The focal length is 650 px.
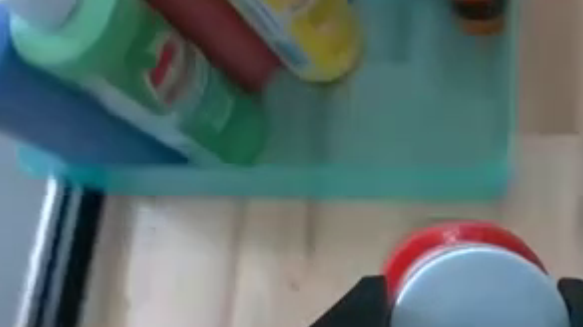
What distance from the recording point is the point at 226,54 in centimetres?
35.7

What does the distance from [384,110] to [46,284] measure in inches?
8.59

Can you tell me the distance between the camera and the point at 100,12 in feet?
0.890

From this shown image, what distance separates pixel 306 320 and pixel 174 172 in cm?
10.1

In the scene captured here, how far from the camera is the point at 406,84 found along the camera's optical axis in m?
0.366

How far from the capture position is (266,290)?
359mm

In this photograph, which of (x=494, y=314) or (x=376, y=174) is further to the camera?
(x=376, y=174)

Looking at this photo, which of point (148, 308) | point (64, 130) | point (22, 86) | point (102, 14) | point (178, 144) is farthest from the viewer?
point (148, 308)

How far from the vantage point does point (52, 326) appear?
389 millimetres

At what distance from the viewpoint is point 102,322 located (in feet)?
1.294

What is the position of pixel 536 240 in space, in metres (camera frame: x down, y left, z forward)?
(0.038, -0.122, 0.307)

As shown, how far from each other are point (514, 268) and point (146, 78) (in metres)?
0.228

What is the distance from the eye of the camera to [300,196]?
36.4 cm

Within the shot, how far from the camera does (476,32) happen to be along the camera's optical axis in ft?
1.167

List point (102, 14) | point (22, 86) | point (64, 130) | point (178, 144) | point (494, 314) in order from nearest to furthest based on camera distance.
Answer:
1. point (494, 314)
2. point (102, 14)
3. point (22, 86)
4. point (64, 130)
5. point (178, 144)

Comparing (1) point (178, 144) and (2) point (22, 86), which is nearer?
(2) point (22, 86)

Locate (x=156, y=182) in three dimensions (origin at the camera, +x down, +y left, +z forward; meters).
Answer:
(0.011, 0.068, 0.356)

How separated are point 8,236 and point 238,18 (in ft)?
4.588

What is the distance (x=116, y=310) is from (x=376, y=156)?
175 millimetres

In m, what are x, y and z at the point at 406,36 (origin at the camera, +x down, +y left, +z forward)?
(-0.074, -0.067, 0.376)

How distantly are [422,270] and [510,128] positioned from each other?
0.815ft

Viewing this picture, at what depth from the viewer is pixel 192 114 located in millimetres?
328

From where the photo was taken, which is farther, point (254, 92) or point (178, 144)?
point (254, 92)
